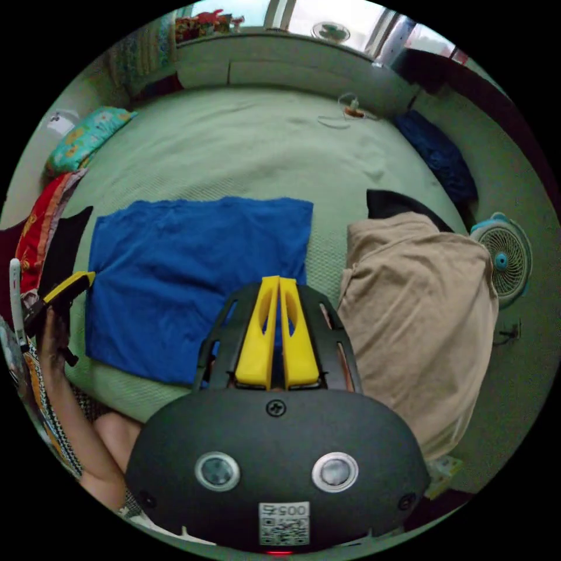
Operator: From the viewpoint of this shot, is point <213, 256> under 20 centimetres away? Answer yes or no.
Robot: No.
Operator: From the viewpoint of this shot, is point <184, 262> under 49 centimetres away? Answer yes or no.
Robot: Yes.
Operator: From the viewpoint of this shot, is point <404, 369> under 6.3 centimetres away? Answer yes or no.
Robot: No.
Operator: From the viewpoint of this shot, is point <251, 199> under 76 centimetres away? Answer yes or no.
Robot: Yes.
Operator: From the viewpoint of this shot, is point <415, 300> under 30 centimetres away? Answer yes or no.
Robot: Yes.
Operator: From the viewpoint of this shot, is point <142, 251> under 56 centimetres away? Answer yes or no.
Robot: Yes.
